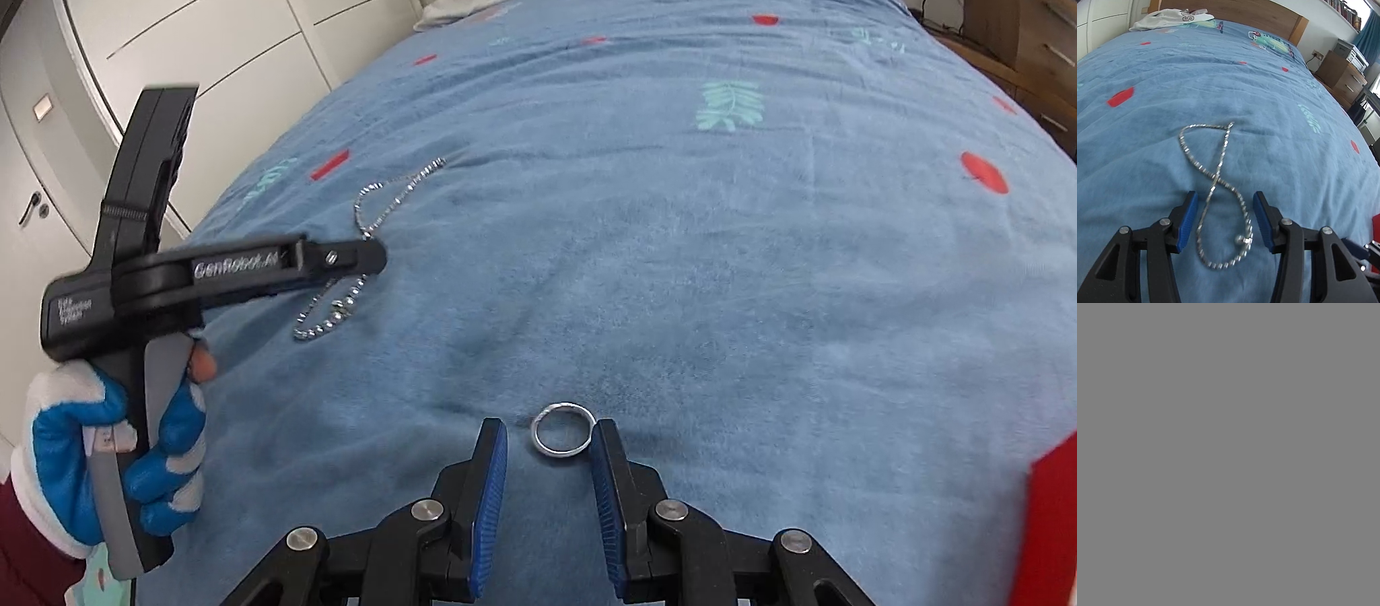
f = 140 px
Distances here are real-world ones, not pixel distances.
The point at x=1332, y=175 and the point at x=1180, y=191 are 21 centimetres apart.
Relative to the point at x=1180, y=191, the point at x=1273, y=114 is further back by 11 centimetres.
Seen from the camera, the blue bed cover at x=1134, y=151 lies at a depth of 11 centimetres.
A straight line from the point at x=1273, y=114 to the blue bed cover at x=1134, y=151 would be 20 centimetres long.
